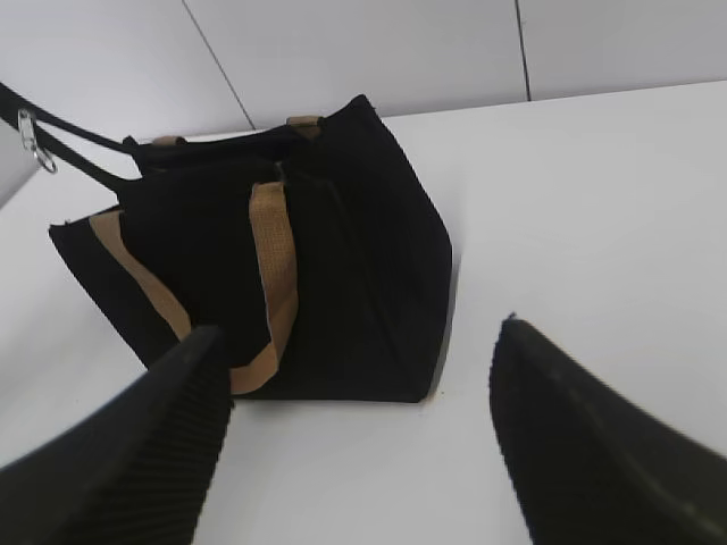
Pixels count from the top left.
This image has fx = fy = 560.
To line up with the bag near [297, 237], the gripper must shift left.
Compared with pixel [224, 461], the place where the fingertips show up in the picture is higher.
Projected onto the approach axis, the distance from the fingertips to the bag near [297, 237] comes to 0.231 m.
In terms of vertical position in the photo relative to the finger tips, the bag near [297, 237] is further up.
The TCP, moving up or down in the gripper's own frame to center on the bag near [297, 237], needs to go 0.067 m down.
